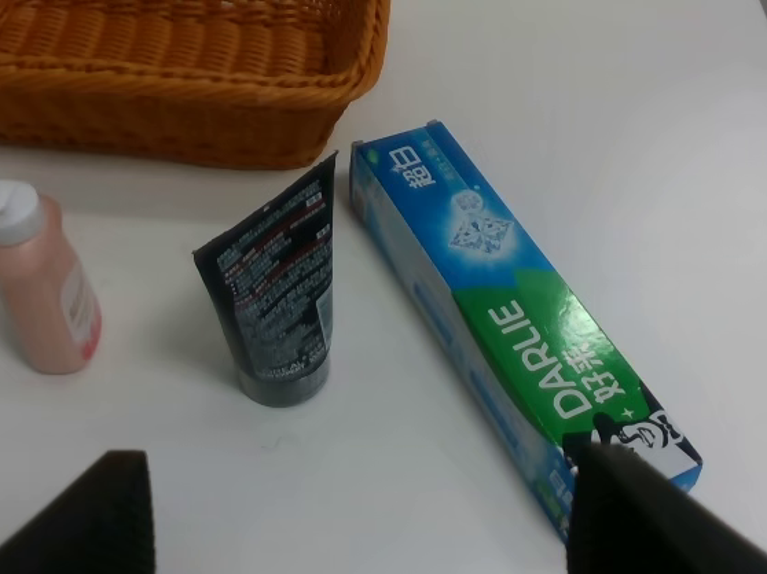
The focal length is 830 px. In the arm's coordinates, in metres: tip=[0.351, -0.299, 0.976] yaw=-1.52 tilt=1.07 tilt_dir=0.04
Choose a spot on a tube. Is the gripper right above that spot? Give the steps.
Tube: at (278, 294)
Spot straight below the gripper: below the image
Error right in the image ≈ -0.031 m
Error up in the image ≈ 0.173 m
Image right, in the arm's axes = (cos(yaw), sin(yaw)) = (cos(-1.52), sin(-1.52)) = (0.051, -0.999)
Image up, in the arm's axes = (-sin(yaw), cos(yaw)) = (0.999, 0.051)
Move = error right * image right + error up * image up = -0.031 * (0.051, -0.999) + 0.173 * (0.999, 0.051) = (0.171, 0.040) m
Goal = tip + move = (0.351, -0.299) + (0.171, 0.040) = (0.522, -0.259) m
Distance to move = sqrt(0.171^2 + 0.040^2) = 0.176 m
Lined up (within 0.02 m)? 0.176 >= 0.02, so no
